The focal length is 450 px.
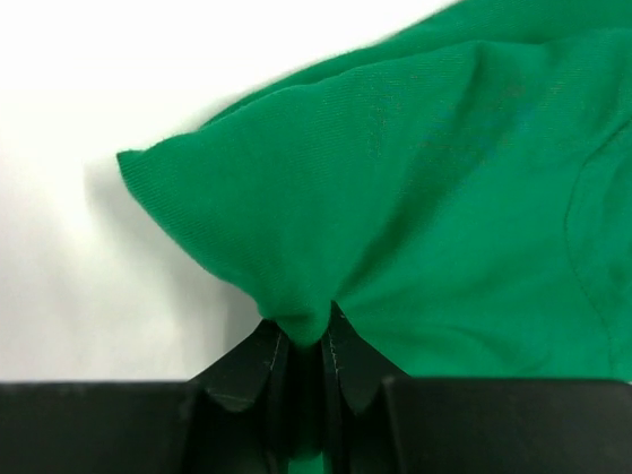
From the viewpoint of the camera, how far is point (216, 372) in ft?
0.277

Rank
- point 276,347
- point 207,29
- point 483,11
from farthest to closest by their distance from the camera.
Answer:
point 483,11, point 207,29, point 276,347

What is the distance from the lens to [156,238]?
136 mm

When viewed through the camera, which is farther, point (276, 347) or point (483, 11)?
point (483, 11)

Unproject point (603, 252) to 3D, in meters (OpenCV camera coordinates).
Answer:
(0.126, 0.007, 0.197)

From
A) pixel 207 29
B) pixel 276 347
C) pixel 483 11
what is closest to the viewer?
pixel 276 347

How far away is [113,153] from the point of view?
0.404 ft

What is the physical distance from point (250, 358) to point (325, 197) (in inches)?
2.04

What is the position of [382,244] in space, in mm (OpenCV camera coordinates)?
(22, 3, 146)

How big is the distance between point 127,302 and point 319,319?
65 mm

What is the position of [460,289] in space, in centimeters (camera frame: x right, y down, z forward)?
(5.4, 1.9, 16.7)

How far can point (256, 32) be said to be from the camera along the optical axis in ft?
0.418

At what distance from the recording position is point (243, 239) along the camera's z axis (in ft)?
0.369

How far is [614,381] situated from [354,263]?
109mm

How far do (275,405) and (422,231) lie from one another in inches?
3.32

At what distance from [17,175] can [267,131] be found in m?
0.068

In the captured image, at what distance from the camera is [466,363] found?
0.576 ft

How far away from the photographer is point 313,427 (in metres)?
0.112

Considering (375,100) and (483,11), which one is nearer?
(375,100)

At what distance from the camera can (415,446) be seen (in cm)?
3.4

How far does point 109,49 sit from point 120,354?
93mm

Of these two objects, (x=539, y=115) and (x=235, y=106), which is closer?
(x=235, y=106)

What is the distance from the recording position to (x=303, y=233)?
121 mm
